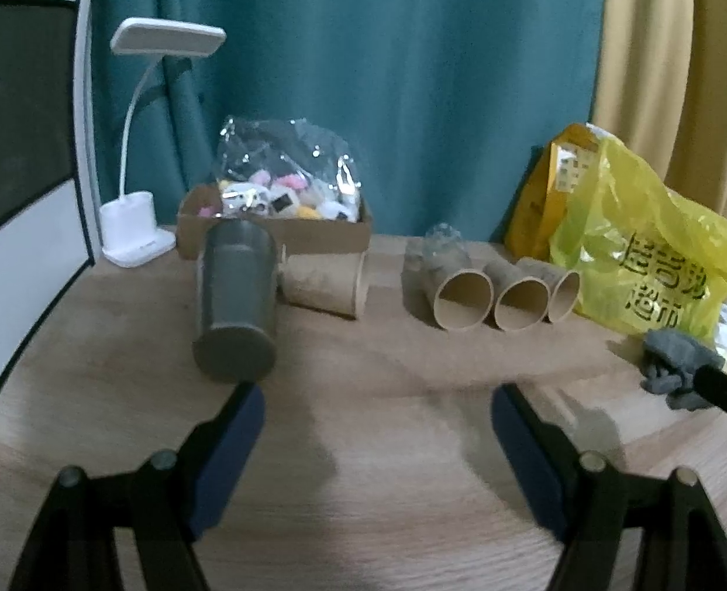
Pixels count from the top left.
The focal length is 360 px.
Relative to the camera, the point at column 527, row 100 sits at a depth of 479 mm.
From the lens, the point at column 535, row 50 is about 434 mm away.
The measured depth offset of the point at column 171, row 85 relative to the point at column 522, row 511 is 164 mm.
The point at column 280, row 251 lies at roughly 422 mm from the camera.
